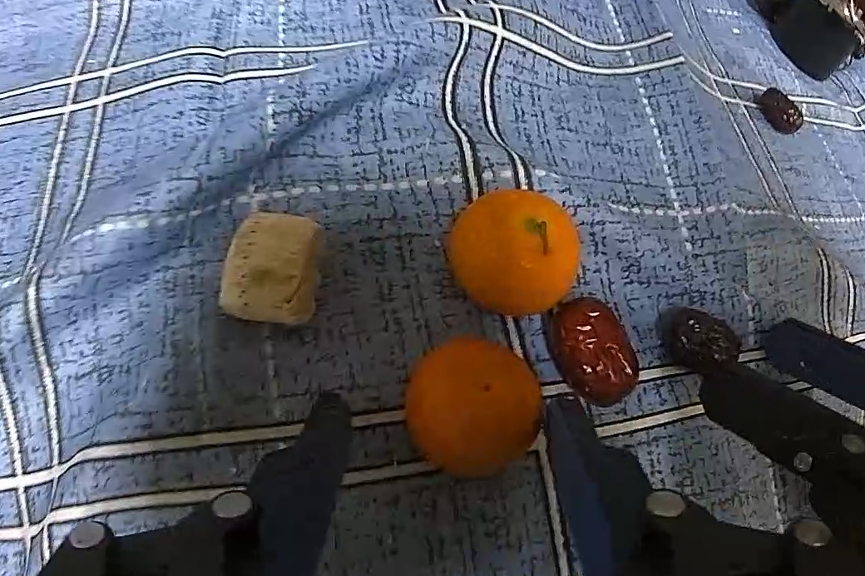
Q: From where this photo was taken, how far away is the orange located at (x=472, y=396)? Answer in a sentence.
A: It's about 113 millimetres away.
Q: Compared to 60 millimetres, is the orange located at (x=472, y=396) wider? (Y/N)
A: N
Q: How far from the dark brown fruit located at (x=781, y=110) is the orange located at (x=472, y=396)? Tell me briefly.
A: 230 millimetres or so.
